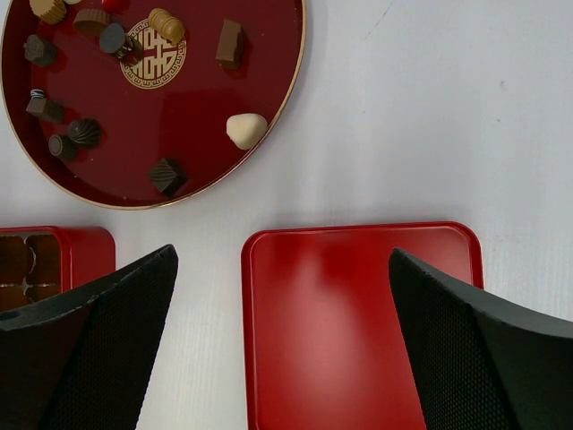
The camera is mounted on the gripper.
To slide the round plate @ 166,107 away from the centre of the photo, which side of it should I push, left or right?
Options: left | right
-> right
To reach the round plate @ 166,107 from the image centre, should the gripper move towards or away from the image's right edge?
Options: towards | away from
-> away from
